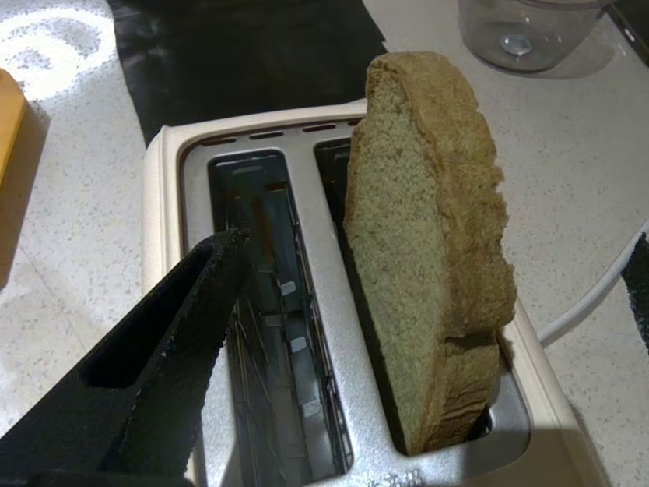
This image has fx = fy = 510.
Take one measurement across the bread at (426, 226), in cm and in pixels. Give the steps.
True size ~ 10.8 cm
Endpoints: (404, 53), (454, 443)
Size in the image = sqrt((454 - 404)**2 + (443 - 53)**2) = 393 px
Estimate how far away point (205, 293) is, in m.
0.10
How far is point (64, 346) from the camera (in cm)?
33.0
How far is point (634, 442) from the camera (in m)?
0.32
